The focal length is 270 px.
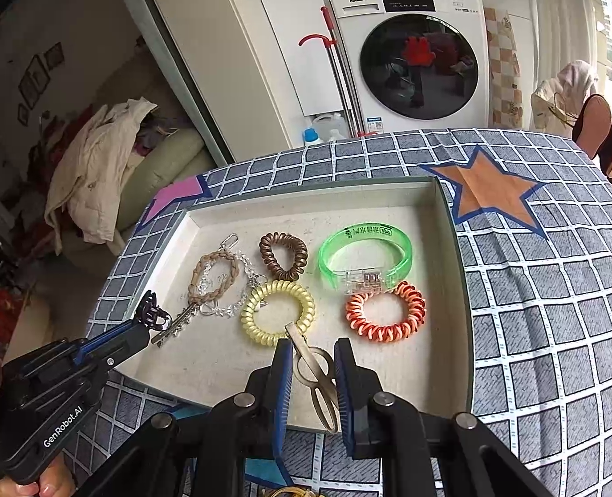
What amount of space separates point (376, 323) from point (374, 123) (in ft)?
3.80

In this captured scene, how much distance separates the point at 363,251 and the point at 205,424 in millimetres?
192

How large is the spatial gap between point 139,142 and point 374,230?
1115 mm

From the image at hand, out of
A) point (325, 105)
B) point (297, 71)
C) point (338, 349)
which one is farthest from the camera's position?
point (325, 105)

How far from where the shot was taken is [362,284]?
188 mm

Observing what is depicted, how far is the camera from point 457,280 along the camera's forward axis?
168 mm

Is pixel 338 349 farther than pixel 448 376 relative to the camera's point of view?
No

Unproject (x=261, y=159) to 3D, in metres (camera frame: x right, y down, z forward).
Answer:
(-0.069, -0.138, 0.407)

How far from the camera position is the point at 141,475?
0.04m

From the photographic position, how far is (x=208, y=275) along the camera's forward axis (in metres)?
0.27

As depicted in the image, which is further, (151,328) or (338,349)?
(151,328)

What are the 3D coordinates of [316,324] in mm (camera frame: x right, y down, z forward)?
(8, 57, 199)

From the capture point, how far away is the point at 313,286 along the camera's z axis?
22.3cm

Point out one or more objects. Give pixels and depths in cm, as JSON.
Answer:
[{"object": "pale metal hair clip", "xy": [316, 375], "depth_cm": 11.7}]

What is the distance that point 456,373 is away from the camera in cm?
13.9

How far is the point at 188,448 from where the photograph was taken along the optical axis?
5.8 cm

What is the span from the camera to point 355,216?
0.27 metres

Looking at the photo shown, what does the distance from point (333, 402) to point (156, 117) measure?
52.15 inches
